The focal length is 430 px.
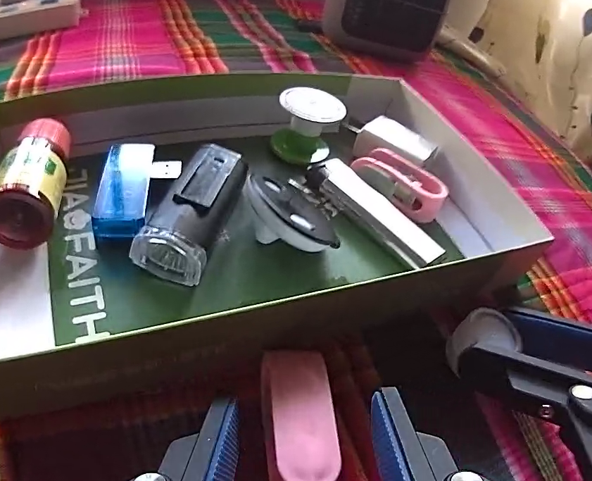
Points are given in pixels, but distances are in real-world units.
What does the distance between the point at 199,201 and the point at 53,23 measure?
0.316 meters

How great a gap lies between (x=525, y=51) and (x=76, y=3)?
0.595 m

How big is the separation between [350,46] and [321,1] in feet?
0.623

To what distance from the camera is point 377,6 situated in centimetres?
36.2

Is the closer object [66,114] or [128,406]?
[128,406]

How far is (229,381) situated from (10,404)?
74 mm

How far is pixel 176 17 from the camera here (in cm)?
38.5

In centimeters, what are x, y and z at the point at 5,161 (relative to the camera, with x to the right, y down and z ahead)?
(-11.9, -3.6, 14.8)

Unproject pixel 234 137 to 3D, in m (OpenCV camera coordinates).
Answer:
(-0.034, -0.058, 0.239)

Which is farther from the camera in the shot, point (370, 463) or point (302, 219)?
point (302, 219)

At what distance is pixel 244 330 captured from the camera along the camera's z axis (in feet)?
0.408

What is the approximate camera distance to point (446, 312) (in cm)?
18.3

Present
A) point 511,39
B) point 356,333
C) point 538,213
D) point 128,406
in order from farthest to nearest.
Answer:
point 511,39, point 538,213, point 356,333, point 128,406

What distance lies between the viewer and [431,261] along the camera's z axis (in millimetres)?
187

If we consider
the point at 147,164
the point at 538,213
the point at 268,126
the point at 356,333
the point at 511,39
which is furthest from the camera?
the point at 511,39

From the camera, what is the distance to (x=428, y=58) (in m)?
0.454

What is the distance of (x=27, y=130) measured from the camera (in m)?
0.165

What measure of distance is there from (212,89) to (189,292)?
0.390ft

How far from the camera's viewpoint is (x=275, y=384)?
0.121 m

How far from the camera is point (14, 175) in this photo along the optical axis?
14.0 cm

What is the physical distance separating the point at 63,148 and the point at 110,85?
1.79 inches

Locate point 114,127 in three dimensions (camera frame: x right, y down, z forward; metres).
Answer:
(-0.093, -0.060, 0.206)

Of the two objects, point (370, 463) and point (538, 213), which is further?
point (538, 213)
